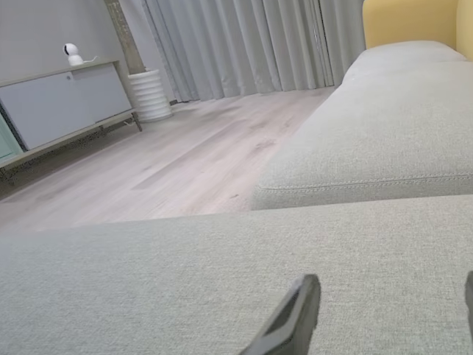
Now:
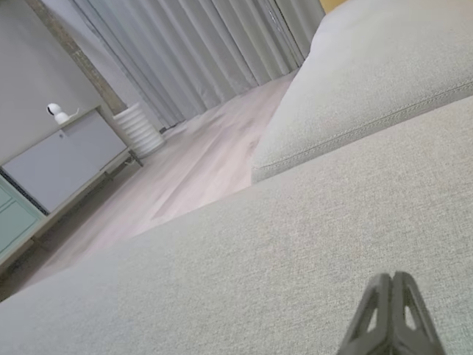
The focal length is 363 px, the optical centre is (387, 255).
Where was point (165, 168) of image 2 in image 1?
[164, 141]
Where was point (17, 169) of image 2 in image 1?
[9, 97]
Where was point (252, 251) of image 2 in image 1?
[235, 309]
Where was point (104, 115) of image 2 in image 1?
[120, 71]
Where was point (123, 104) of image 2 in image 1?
[143, 66]
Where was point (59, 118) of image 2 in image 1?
[72, 60]
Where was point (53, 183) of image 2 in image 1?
[43, 121]
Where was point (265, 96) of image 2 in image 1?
[285, 104]
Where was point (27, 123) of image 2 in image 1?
[38, 54]
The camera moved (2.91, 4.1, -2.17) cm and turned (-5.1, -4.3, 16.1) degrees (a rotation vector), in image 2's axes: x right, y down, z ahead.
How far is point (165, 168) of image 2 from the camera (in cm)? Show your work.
Match in image 1: (164, 141)
Lens distortion: small
Without the rotation = (164, 141) rotated by (5.1, 4.3, -16.1) degrees = (169, 173)
Disparity in y = 173 - 168 = 5 px, too small to triangulate
Estimated depth ≈ 236.3 cm
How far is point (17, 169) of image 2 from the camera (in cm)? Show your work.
Match in image 1: (9, 97)
Lens distortion: too large to triangulate
Estimated depth ≈ 184.6 cm
